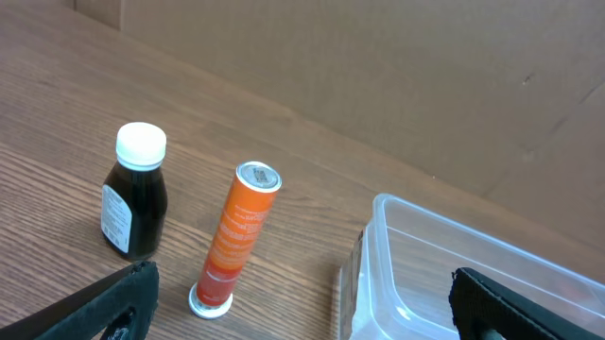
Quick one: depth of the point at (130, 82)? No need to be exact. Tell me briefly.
Roughly 47 centimeters.
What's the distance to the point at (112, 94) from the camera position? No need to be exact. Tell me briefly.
Its depth is about 42 centimeters.
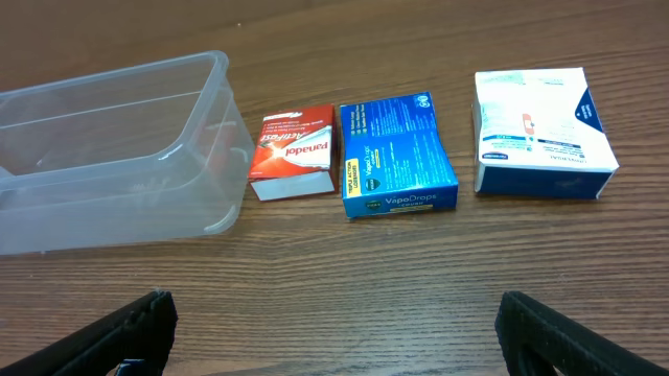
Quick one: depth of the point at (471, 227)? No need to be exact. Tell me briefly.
Roughly 24 centimeters.
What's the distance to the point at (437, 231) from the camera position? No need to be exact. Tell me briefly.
Its depth is about 24 centimeters.
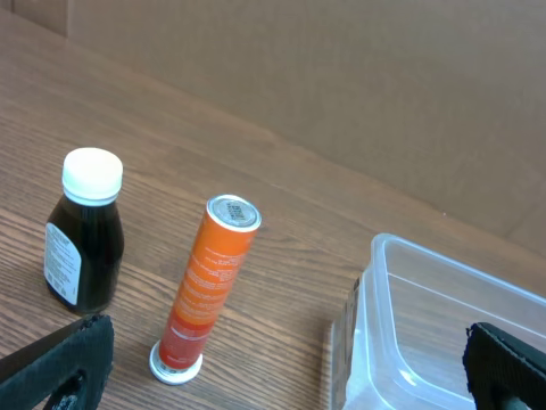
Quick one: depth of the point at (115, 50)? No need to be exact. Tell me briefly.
Roughly 61 centimeters.
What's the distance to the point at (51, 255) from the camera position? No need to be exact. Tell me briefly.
Its depth is about 24 centimeters.
